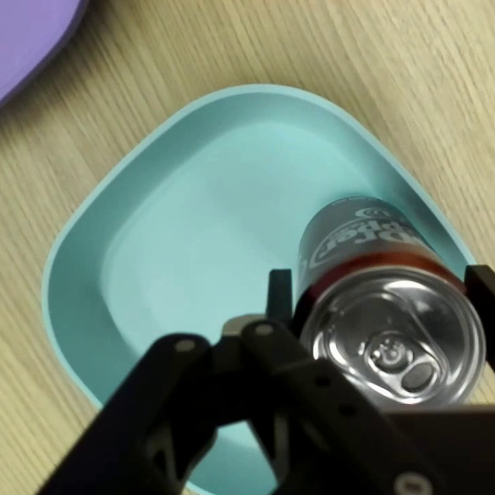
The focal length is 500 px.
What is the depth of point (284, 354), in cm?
10.8
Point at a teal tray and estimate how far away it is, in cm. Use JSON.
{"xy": [174, 239], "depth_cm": 25.4}
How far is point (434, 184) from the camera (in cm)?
24.2
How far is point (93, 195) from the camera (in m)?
0.224
